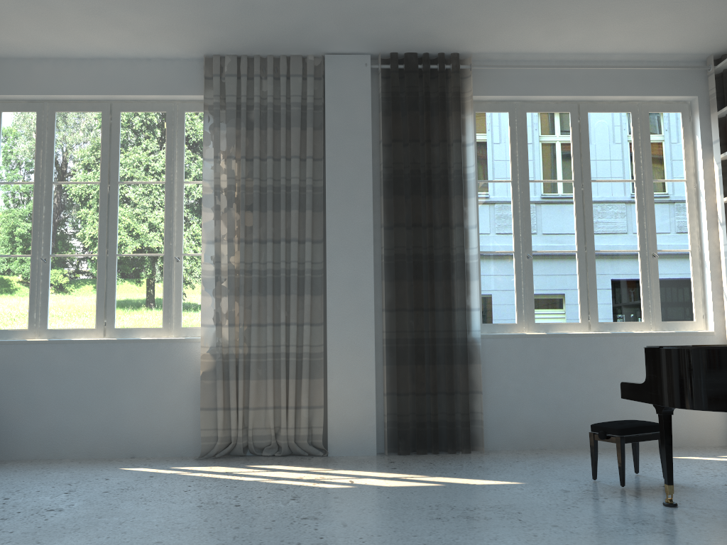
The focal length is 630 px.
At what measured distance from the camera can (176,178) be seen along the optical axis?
522cm

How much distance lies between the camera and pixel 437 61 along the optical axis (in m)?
5.25

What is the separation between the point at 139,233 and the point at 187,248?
416 mm

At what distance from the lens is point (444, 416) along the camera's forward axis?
16.3ft

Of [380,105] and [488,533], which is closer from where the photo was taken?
[488,533]

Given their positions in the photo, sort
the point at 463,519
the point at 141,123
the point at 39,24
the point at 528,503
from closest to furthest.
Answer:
the point at 463,519 → the point at 528,503 → the point at 39,24 → the point at 141,123

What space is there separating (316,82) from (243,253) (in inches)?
61.3

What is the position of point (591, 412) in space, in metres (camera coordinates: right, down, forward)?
(1.83, 1.06, 5.05)

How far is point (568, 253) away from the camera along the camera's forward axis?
5.28 metres

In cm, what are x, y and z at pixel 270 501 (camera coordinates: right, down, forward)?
(-51, 121, 345)

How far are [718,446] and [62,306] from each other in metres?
5.38

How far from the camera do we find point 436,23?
4.70 metres

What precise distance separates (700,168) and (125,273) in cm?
488

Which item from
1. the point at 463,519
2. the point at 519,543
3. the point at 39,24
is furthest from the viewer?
the point at 39,24

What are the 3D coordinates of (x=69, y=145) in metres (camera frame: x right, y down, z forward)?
(-2.44, -1.12, 5.22)

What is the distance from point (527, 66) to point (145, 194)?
334 cm

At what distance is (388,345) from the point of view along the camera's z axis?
5031 mm

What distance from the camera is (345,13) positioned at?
454 centimetres

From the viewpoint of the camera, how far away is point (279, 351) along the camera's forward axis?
16.2ft

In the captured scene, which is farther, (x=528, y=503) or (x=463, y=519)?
(x=528, y=503)

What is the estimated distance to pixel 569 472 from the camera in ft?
13.5

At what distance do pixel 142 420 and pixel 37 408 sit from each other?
82 cm

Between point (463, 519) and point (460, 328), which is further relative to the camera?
point (460, 328)
